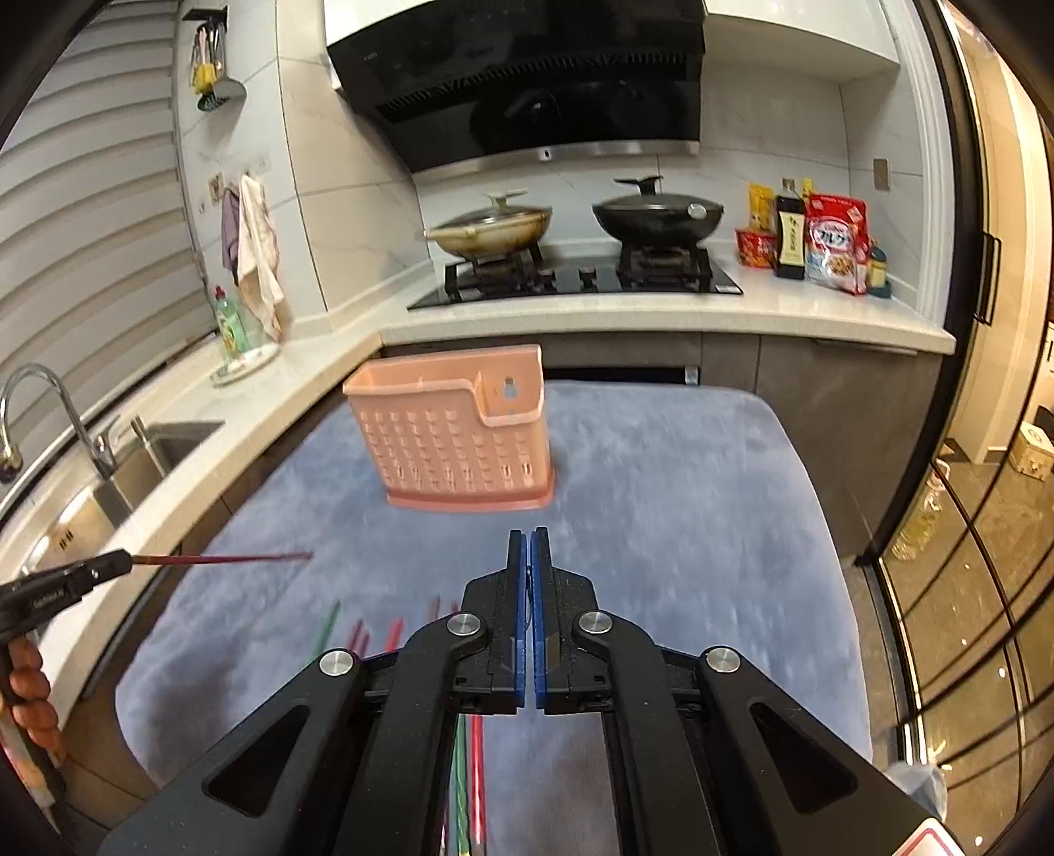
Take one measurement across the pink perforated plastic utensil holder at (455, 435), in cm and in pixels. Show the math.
Actual size ≈ 16.0 cm
Edge pixels: (440, 353), (456, 510)
Size in the image = √((456 − 440)² + (510 − 353)²) = 158 px
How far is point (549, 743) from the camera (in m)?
0.218
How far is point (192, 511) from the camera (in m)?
0.410
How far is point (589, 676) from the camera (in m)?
0.068
